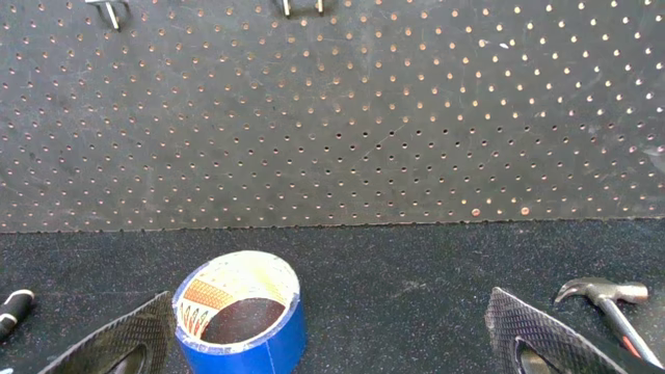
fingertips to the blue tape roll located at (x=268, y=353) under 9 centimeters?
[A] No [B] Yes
[A] No
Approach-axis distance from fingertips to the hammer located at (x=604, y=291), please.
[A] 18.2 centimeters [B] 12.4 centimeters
[B] 12.4 centimeters
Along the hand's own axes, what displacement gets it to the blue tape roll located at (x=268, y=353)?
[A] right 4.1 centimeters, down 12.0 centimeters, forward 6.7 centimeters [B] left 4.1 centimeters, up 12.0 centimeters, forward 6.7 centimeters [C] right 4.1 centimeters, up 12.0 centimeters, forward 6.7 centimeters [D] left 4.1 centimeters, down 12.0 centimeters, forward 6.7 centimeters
[D] left 4.1 centimeters, down 12.0 centimeters, forward 6.7 centimeters
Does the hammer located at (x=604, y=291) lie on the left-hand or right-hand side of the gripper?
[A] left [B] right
[B] right
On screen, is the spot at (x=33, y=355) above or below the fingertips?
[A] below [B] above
[A] below
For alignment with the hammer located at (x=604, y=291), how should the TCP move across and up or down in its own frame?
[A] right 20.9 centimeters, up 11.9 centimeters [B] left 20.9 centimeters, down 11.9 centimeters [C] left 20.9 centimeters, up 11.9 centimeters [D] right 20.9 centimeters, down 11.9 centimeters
[D] right 20.9 centimeters, down 11.9 centimeters
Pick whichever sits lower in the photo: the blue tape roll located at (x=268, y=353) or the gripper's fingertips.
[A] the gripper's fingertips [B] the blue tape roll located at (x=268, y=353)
[B] the blue tape roll located at (x=268, y=353)
